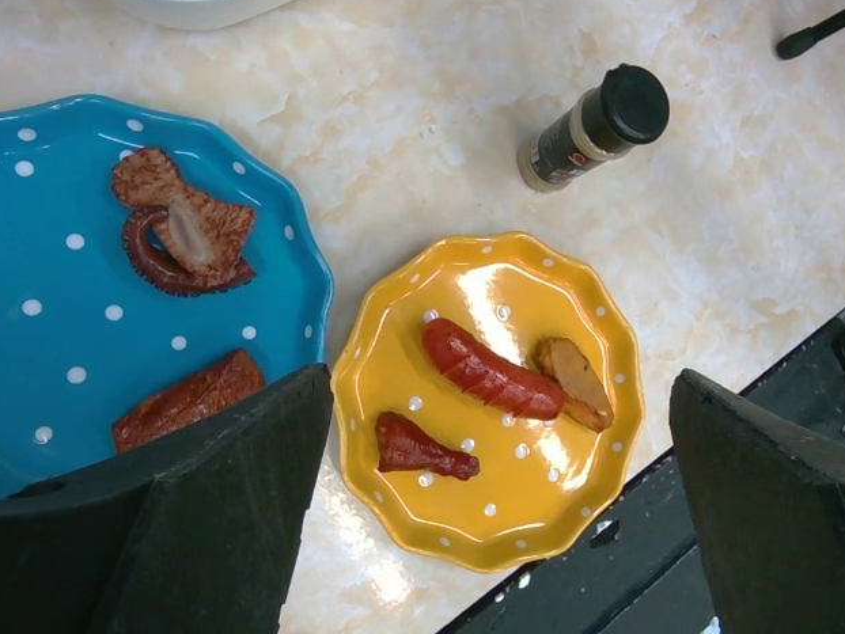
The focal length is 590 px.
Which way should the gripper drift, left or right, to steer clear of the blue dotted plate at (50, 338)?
right
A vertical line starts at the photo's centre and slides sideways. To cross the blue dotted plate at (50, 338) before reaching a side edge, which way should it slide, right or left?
left
